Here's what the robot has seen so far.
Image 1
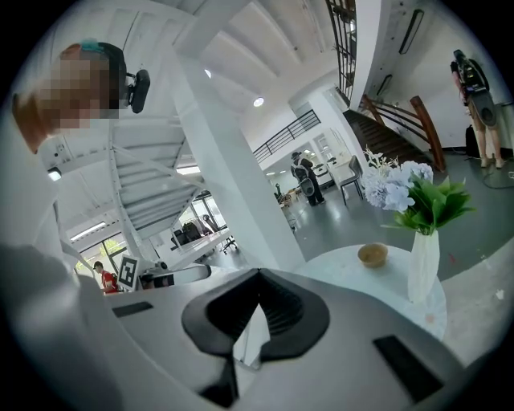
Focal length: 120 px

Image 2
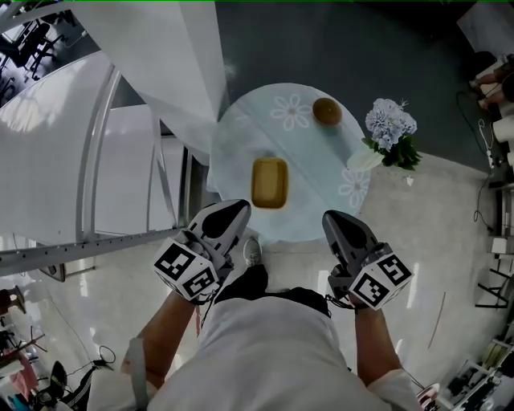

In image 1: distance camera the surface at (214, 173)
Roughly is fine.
56 cm
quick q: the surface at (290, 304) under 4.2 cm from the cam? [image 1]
nope
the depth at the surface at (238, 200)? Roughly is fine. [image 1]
54 cm
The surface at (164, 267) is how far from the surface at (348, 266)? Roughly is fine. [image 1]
61 cm
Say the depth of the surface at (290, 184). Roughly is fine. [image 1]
514 cm
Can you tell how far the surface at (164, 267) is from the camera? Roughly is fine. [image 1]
21 cm
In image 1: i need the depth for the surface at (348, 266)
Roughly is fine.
40 cm
